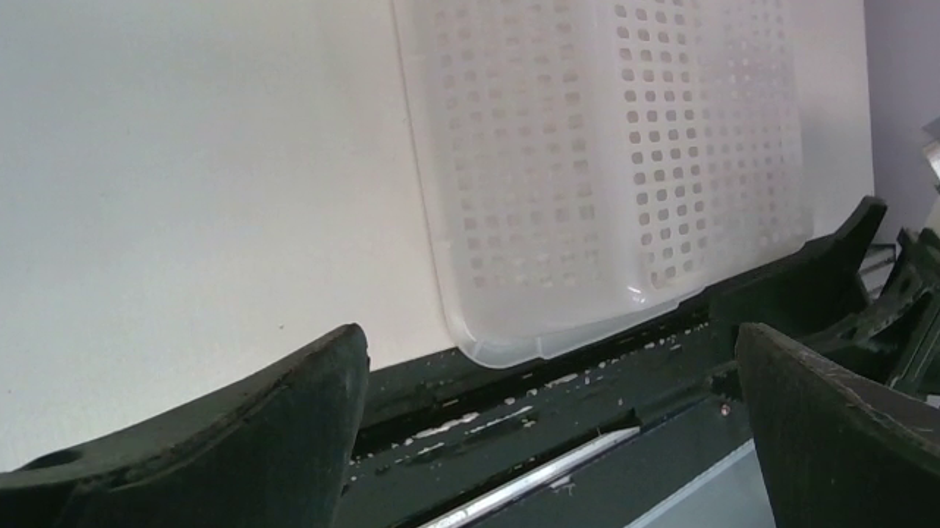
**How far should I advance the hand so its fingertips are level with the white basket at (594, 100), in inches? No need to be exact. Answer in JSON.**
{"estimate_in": 6}

